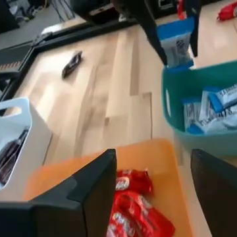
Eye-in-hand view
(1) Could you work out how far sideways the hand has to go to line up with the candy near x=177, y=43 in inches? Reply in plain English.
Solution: Close to 1.2 inches right.
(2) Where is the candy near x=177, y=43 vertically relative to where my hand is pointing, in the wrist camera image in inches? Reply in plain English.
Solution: That's 2.2 inches up, gripper frame.
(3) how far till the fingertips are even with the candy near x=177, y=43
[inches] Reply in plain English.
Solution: Close to 4.6 inches.
